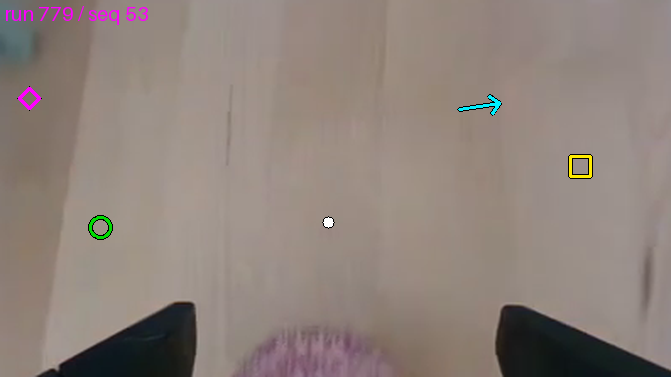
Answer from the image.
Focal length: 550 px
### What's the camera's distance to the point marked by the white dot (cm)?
22.7 cm

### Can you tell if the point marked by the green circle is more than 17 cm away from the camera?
yes

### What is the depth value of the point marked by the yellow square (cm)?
22.3 cm

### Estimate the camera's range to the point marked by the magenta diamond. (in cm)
25.9 cm

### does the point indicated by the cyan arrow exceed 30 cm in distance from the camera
no

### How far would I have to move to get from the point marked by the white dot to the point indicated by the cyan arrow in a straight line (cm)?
8.5 cm

